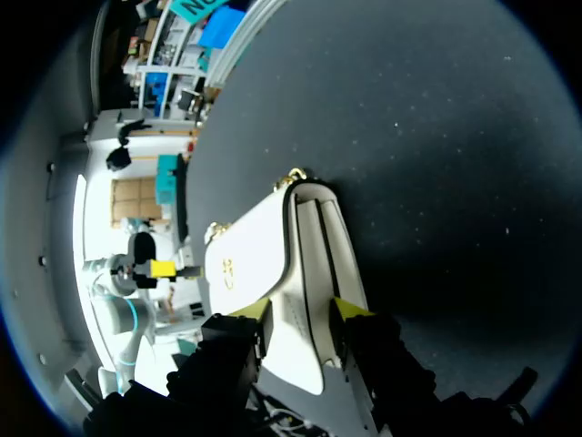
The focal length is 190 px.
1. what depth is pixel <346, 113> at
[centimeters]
12.1 centimeters.
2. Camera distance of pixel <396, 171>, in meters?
0.100 meters.
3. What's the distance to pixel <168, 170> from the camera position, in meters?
1.143 meters.
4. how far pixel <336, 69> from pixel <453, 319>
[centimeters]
19.7 centimeters.
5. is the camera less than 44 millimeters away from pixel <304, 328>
No.
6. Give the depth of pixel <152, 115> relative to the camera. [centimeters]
218.4 centimeters.
